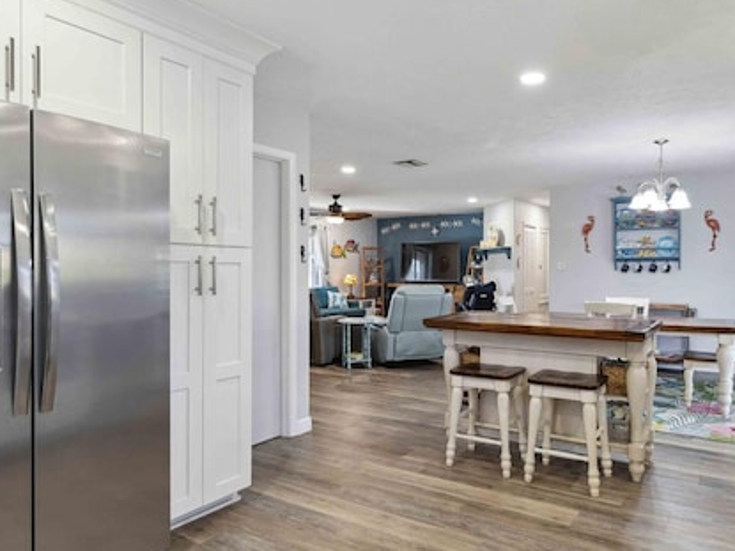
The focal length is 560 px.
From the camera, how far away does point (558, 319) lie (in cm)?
381

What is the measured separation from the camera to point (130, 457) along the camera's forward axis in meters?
2.23

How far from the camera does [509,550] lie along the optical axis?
7.84ft

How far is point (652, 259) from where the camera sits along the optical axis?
268 inches

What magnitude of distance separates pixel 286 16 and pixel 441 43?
795 millimetres

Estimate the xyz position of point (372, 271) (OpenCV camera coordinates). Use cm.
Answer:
(15, -8, 1272)

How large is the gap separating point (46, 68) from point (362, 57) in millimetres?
1565

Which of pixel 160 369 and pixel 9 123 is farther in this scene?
pixel 160 369

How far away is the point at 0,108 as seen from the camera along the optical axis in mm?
1882

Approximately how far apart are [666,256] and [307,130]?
4913 mm

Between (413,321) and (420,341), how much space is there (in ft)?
0.92

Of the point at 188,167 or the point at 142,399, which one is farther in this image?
the point at 188,167

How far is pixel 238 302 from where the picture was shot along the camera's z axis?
293cm

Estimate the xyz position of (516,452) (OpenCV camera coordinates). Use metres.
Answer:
(1.02, 1.21, 3.73)

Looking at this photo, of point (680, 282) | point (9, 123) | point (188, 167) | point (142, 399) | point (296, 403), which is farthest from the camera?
point (680, 282)

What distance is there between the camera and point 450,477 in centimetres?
329

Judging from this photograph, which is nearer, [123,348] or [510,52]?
[123,348]

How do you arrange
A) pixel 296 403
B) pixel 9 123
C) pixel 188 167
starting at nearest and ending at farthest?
pixel 9 123, pixel 188 167, pixel 296 403

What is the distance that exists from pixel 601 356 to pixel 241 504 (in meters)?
2.23

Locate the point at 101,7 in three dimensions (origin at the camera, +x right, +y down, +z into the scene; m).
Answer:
(-1.06, -1.07, 2.36)

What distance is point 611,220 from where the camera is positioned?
7.14m

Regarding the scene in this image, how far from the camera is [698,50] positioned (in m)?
2.87

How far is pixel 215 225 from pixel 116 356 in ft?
2.75
